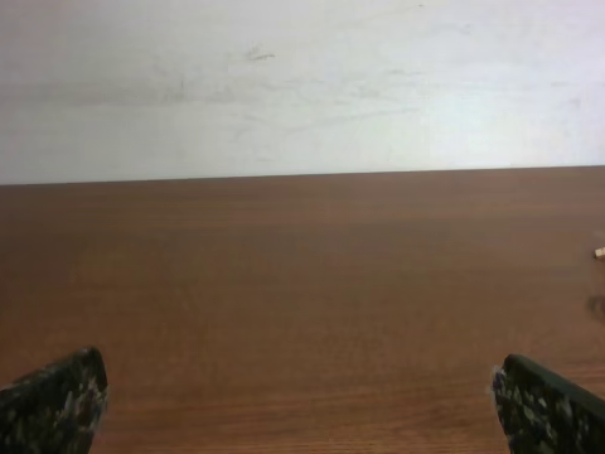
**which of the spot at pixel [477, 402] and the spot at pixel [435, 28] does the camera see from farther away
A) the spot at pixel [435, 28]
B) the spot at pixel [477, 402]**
A) the spot at pixel [435, 28]

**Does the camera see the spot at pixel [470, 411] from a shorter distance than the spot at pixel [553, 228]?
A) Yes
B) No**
A) Yes

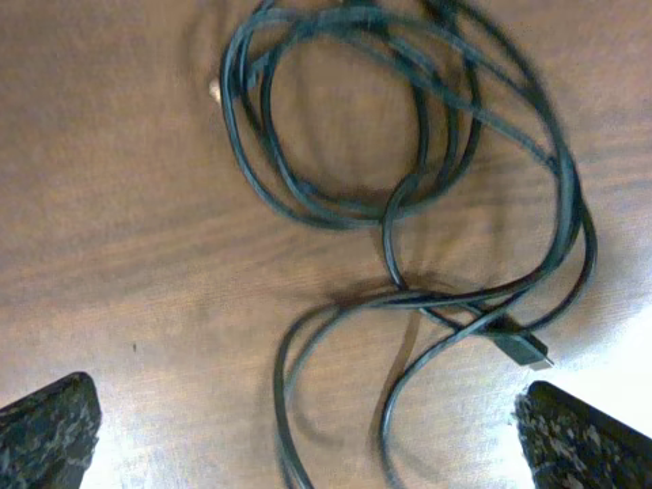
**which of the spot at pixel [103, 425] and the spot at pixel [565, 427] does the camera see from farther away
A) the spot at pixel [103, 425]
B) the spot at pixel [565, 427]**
A) the spot at pixel [103, 425]

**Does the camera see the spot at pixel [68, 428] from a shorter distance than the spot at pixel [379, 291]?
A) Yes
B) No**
A) Yes

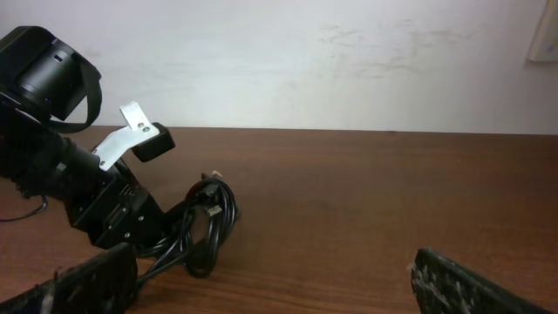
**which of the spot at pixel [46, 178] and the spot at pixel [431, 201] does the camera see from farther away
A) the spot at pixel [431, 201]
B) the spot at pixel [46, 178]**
A) the spot at pixel [431, 201]

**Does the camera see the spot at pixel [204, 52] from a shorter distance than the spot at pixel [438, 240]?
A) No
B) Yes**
A) No

